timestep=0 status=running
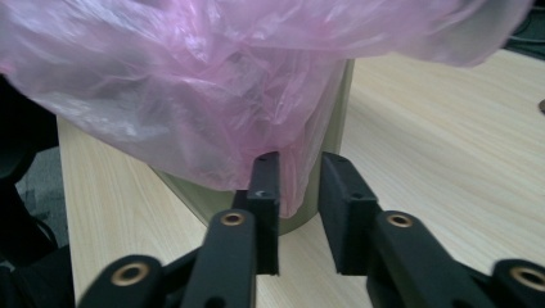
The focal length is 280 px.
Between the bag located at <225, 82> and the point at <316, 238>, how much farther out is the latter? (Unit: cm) 16.1 cm
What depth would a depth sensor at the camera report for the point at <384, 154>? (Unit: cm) 30.6 cm
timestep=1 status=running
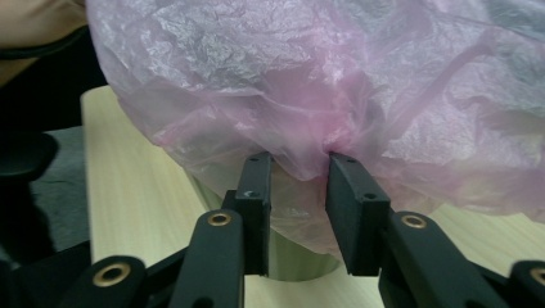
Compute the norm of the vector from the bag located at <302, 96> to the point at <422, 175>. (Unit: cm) 5.4 cm
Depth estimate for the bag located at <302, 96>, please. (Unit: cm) 10.2 cm
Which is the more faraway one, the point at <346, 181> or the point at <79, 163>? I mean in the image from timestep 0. The point at <79, 163>
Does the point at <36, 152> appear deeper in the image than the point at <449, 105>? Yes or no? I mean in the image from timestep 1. Yes
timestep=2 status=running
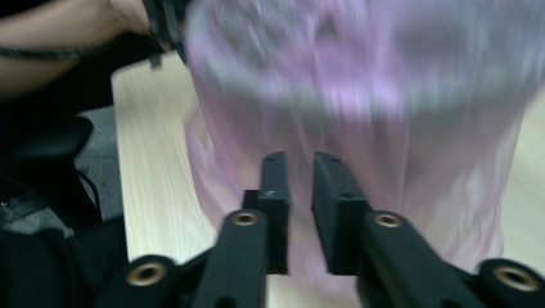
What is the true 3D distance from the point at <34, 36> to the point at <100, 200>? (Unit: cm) 101.3 cm
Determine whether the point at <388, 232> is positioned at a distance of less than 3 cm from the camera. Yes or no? No
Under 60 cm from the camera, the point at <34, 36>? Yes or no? Yes
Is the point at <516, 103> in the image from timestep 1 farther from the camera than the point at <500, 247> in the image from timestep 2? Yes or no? No
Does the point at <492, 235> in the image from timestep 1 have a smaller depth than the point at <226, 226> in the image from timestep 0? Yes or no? No
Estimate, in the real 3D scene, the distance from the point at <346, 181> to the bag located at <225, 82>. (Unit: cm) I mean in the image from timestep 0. 5.0 cm
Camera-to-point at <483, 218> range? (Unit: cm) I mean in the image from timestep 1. 30.5 cm
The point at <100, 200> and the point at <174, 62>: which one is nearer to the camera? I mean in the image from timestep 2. The point at <174, 62>
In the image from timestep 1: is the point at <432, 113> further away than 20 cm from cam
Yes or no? No
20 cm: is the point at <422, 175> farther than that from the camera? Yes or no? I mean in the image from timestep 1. No
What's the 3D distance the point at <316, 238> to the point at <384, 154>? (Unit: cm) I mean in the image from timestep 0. 12.4 cm
